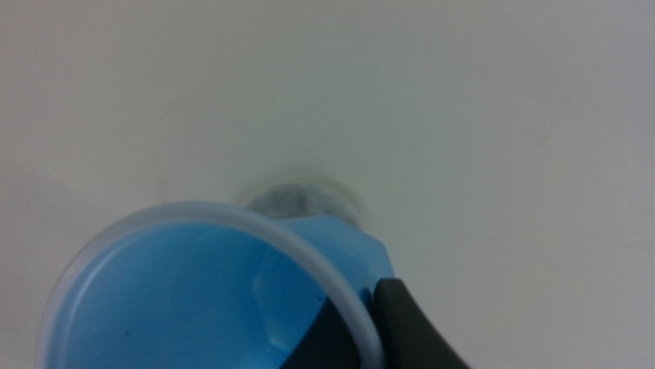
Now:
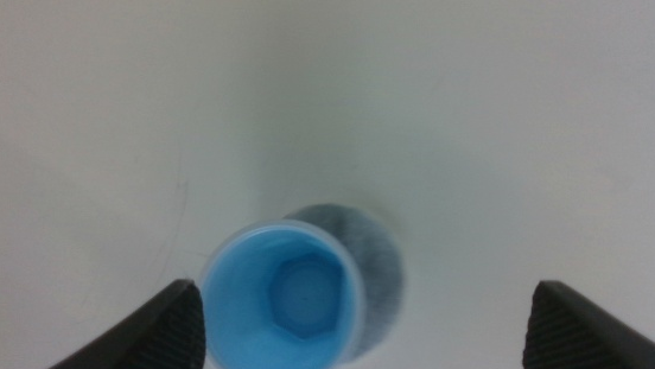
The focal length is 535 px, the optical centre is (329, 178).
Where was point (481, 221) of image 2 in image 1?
[424, 185]
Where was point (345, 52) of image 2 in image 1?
[294, 49]
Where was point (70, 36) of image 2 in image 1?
[53, 59]
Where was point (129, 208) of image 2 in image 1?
[117, 205]
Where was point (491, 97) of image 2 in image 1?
[425, 75]
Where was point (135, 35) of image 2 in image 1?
[109, 52]
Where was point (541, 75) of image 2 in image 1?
[467, 50]
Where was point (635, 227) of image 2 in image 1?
[560, 176]
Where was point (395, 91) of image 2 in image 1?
[341, 79]
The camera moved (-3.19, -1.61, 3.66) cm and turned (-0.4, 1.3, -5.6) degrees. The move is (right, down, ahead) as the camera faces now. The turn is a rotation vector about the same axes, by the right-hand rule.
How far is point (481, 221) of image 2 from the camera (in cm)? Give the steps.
Match in image 1: (424, 185)
Lens distortion: small
With the camera's turn undone = (424, 185) rotated by (0.4, -1.3, 5.6) degrees = (411, 190)
Shift in x = 411 - 481 = -70 px
Pixels from centre = 411 - 329 = 82 px
Depth = (focal length * move right - pixels from centre * move ahead) / shift = (535 * (-3.19) - 82 * 3.66) / (-70) = (-1706.65 - 300.12) / (-70) = -2006.77 / (-70) = 28.7 cm
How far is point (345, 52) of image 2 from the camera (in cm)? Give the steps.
Match in image 1: (294, 49)
Lens distortion: small
With the camera's turn undone = (294, 49) rotated by (0.4, -1.3, 5.6) degrees = (295, 41)
Shift in x = 295 - 345 = -50 px
Pixels from centre = 295 - 329 = -34 px
Depth = (focal length * move right - pixels from centre * move ahead) / shift = (535 * (-3.19) - (-34) * 3.66) / (-50) = (-1706.65 - (-124.44)) / (-50) = -1582.21 / (-50) = 31.6 cm
